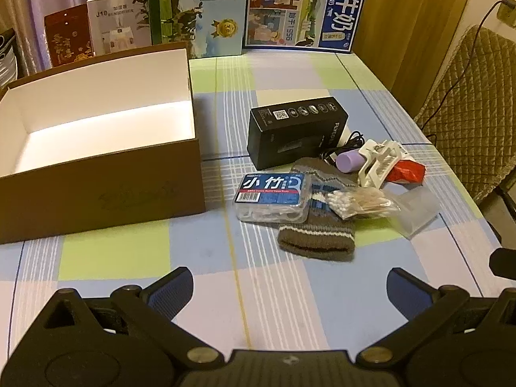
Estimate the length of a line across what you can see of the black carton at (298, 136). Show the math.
Actual size ≈ 8.0 cm
Edges: (290, 102), (303, 157)
Size in pixels = √((303 - 290)² + (157 - 102)²) = 57 px
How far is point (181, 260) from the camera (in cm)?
30.9
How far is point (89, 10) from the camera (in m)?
0.405
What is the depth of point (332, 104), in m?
0.399
